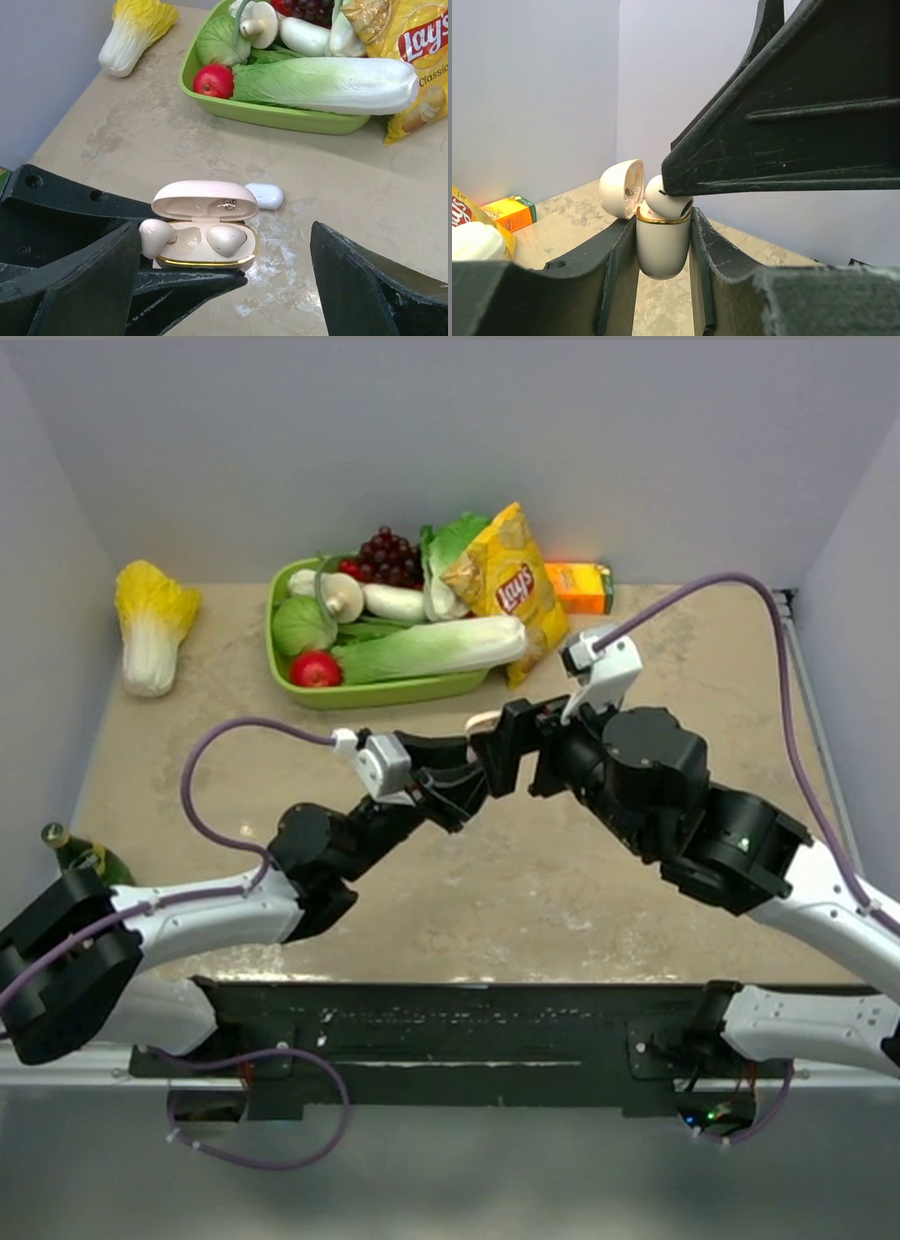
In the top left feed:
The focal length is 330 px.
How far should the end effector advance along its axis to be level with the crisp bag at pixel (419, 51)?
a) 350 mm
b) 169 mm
a
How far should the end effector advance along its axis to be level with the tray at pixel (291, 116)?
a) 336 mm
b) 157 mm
a
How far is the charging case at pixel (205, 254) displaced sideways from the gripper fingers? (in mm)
10 mm left
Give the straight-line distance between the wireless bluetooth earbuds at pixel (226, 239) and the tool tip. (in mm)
9 mm
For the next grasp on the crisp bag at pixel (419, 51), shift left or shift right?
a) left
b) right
b
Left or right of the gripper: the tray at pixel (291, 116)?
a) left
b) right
b
